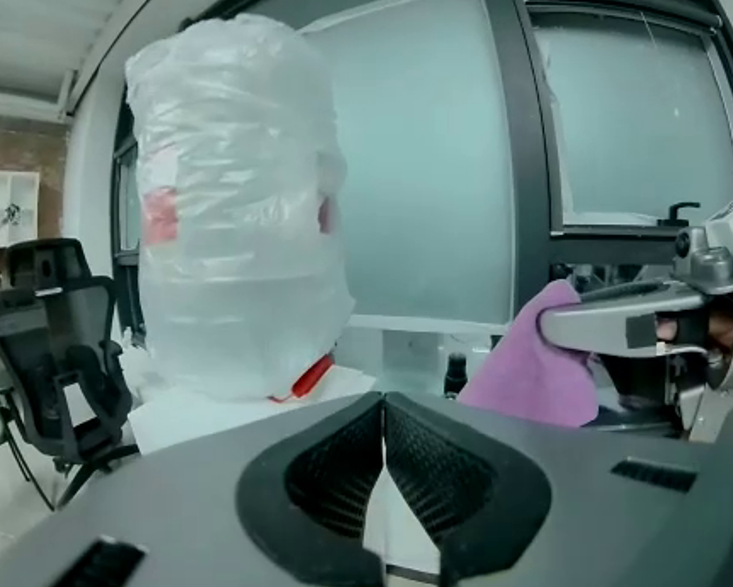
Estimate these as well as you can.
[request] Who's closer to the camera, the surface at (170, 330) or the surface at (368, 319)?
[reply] The surface at (170, 330) is the nearer one.
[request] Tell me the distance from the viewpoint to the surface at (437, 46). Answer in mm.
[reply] The depth is 594 millimetres.
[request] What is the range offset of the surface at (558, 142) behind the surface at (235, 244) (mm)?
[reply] 285 millimetres.
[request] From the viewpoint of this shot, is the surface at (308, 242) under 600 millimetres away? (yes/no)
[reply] yes
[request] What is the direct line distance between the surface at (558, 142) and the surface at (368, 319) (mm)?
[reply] Close to 788 millimetres.
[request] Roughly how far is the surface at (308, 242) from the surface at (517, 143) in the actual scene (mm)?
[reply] About 603 millimetres.
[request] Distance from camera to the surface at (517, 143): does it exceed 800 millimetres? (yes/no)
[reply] no
